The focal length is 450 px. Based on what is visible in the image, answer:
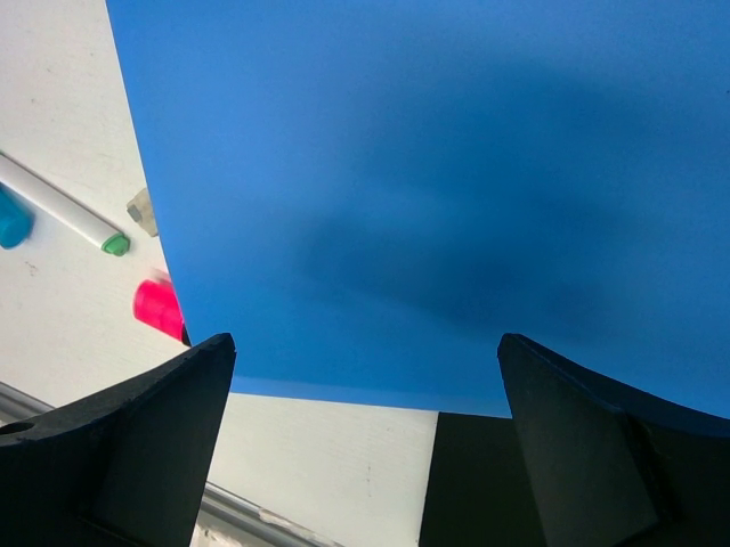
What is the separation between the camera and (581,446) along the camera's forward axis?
0.09m

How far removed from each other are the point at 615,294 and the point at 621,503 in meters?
0.10

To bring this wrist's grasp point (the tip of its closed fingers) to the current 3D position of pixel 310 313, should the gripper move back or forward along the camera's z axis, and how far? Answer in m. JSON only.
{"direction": "forward", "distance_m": 0.048}

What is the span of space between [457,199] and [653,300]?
0.254 ft

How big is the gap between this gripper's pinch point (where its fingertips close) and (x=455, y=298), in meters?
0.05

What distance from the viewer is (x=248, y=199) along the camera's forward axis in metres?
0.18

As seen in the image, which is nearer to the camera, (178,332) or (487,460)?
(487,460)

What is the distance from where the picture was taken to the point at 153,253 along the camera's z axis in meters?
0.24

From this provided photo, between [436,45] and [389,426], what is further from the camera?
[389,426]

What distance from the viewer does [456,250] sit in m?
0.17

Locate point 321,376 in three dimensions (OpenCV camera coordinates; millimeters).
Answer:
(-23, 47, 211)

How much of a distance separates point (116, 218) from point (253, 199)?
106 millimetres

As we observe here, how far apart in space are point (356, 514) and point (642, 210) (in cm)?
22.2

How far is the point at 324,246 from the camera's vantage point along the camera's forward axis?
0.599 ft

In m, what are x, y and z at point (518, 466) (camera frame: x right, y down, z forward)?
(0.069, 0.089, 0.210)

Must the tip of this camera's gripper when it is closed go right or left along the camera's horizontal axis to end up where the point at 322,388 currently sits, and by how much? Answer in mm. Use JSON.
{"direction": "left", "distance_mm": 21}

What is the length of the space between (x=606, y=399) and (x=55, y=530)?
0.318ft

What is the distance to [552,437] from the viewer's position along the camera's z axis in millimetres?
107

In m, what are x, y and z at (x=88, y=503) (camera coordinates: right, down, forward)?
(-0.047, 0.037, 0.073)

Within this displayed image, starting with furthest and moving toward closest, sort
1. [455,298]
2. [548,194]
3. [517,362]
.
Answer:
[455,298] → [548,194] → [517,362]

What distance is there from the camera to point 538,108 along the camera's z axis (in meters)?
0.14

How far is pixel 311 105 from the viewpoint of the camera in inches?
6.39

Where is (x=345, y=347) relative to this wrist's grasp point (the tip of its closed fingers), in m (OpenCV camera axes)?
(-0.009, 0.008, 0.051)

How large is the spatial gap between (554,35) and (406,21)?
0.05 meters

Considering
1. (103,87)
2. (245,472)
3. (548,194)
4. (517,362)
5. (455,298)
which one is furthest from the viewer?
(245,472)

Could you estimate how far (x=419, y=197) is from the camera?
0.17 meters

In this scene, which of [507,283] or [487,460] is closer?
[507,283]
